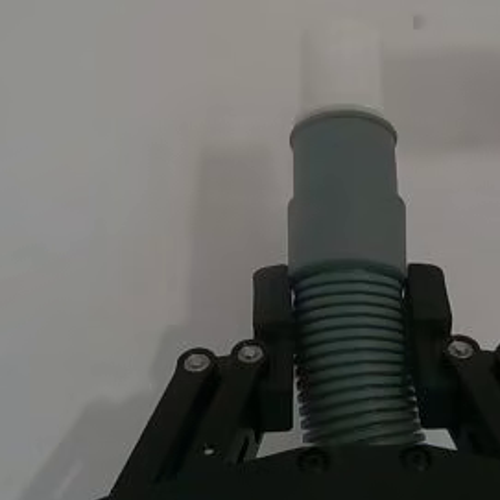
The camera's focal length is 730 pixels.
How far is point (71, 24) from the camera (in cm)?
20.3
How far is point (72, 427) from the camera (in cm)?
14.8
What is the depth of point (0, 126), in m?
0.184
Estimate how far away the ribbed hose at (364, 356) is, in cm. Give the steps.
True span ≈ 2.1 cm
Edges: (298, 363), (404, 352)
Span in pixels = √((404 − 298)² + (363 − 352)²) = 107 px
Depth = focal length × true span ÷ span in pixels = 730 × 2.1 ÷ 107 = 14.3 cm
